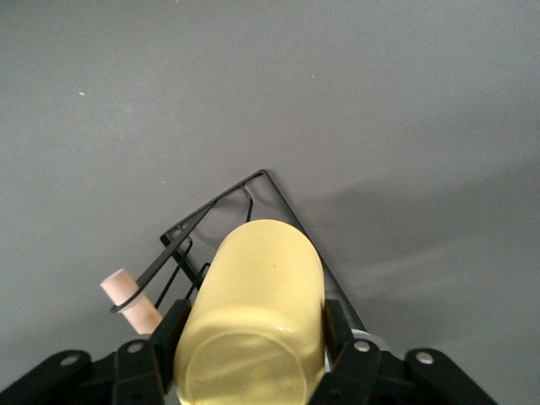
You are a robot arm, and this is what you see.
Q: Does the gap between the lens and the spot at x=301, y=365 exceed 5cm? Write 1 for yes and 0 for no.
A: 1
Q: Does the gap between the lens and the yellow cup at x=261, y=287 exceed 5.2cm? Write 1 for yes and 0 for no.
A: 1
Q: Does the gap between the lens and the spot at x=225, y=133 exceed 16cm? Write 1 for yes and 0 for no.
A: 1
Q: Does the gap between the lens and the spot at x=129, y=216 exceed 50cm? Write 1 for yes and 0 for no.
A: 0
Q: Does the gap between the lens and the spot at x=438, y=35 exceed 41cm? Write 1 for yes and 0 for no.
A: 0
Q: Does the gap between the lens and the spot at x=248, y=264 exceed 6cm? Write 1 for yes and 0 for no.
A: 1
